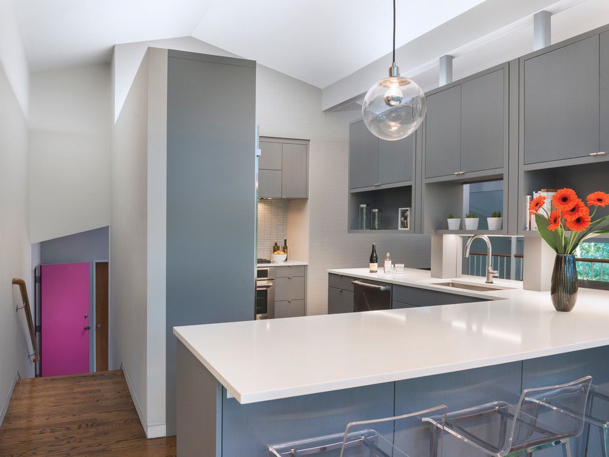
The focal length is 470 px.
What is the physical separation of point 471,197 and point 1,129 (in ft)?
13.8

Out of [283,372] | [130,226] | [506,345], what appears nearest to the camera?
[283,372]

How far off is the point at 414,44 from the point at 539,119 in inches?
78.0

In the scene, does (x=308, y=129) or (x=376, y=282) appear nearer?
(x=376, y=282)

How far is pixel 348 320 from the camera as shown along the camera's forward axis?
2.09 metres

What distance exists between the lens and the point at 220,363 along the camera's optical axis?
4.72 feet

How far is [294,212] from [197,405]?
192 inches

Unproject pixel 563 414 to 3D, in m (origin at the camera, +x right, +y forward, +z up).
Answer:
(0.92, 1.67, -0.66)

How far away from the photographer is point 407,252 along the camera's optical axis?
265 inches

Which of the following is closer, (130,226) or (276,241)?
(130,226)

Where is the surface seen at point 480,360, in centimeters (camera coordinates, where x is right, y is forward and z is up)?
(56, 149, -42)

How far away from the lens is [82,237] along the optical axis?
6836 mm

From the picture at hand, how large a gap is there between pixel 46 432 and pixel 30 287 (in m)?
3.06

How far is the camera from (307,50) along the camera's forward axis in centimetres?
536

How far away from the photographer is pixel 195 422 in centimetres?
164

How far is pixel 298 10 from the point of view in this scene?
181 inches

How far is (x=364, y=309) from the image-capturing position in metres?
4.20

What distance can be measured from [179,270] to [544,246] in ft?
8.00

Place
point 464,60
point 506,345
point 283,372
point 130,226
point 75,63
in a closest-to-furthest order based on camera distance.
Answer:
point 283,372 → point 506,345 → point 130,226 → point 464,60 → point 75,63

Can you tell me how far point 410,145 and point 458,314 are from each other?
91.9 inches

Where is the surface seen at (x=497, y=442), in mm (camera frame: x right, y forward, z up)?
(716, 1752, -794)

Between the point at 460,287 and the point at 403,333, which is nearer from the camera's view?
the point at 403,333

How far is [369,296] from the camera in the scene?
4160 millimetres
